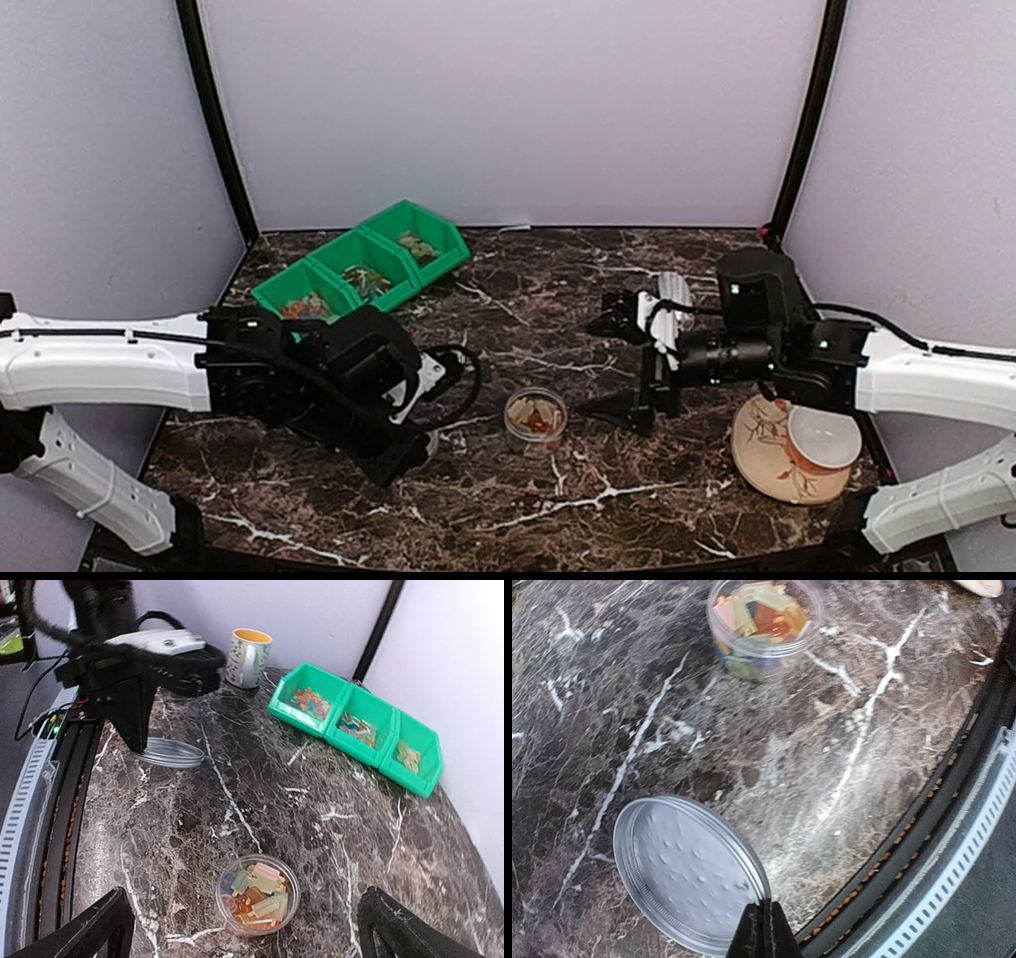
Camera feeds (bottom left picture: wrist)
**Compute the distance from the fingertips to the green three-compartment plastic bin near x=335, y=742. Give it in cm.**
43.1

